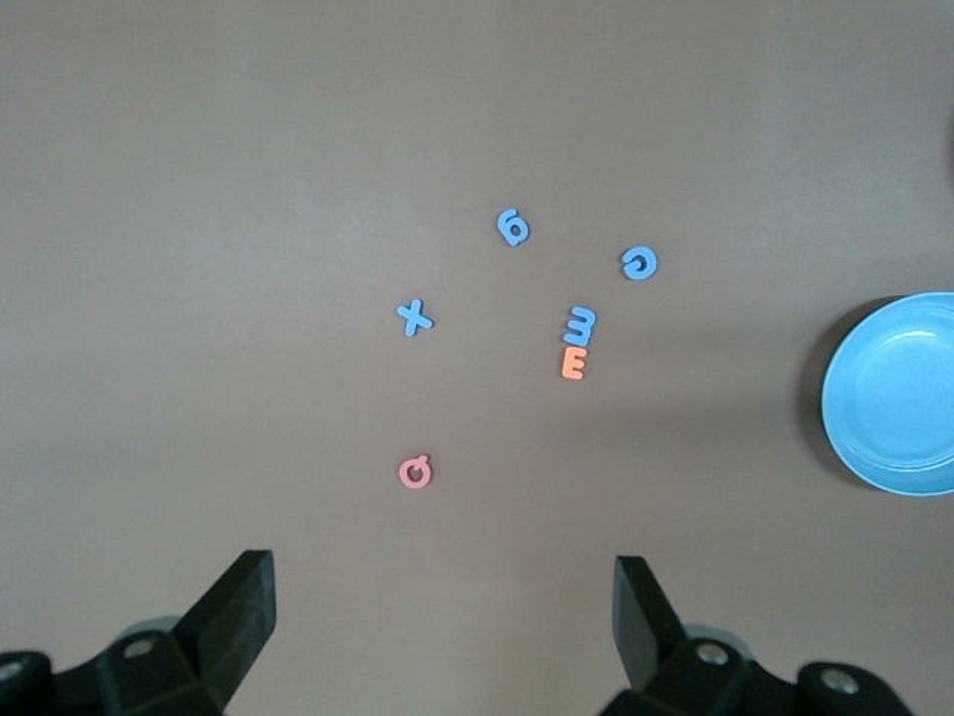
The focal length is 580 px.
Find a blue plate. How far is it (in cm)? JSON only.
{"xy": [889, 381], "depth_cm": 56.4}
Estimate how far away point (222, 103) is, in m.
0.575
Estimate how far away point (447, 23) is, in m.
0.550
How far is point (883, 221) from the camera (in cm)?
55.0
